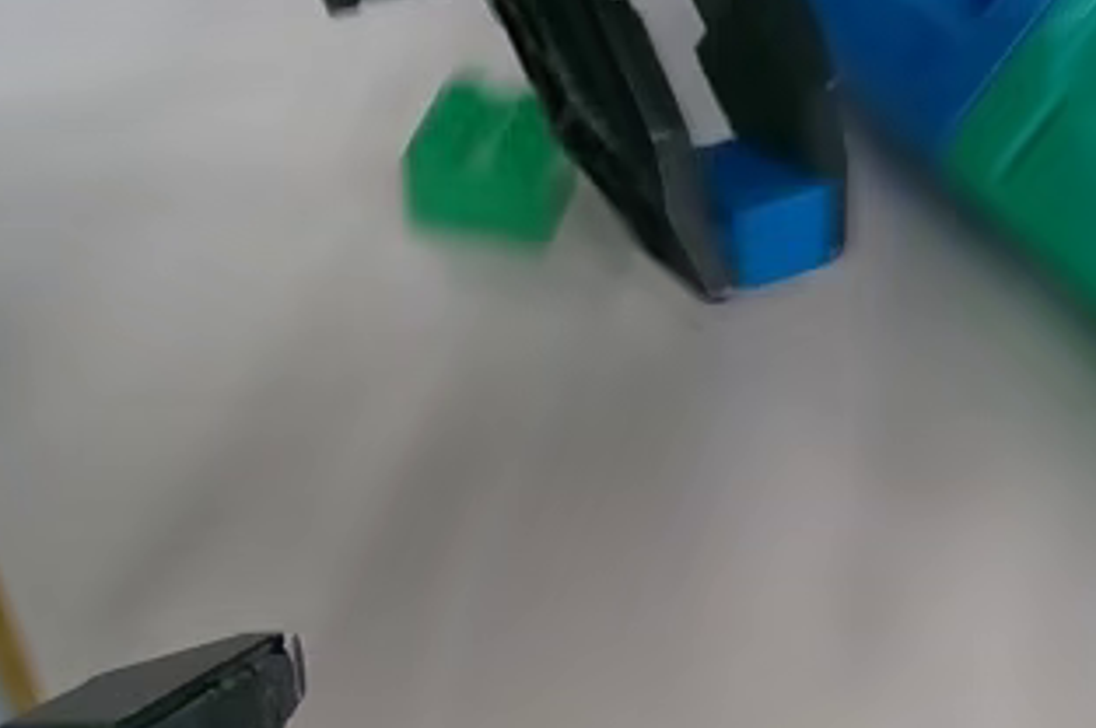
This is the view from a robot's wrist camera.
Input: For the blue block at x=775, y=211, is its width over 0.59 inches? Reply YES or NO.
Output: YES.
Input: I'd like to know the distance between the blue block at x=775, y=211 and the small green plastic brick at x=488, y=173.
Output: 2.5 inches.
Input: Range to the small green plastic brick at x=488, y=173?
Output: 11.4 inches.
